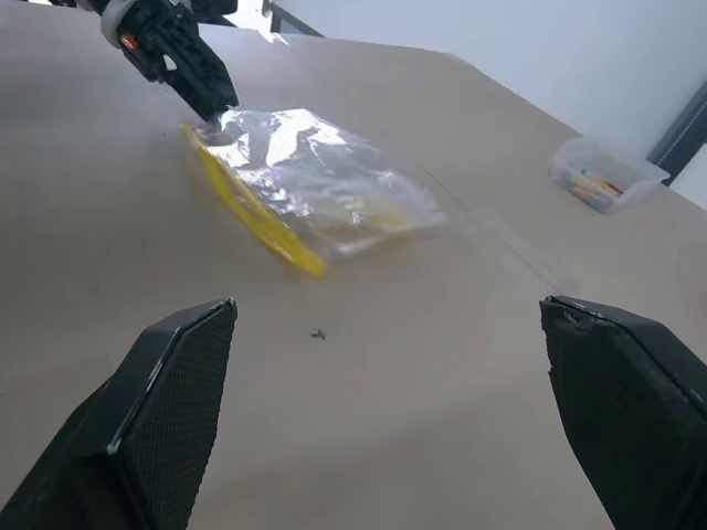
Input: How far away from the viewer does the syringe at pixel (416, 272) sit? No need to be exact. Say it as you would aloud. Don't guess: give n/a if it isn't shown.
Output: n/a
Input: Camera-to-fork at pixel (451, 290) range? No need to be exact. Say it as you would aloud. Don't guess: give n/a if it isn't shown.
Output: n/a
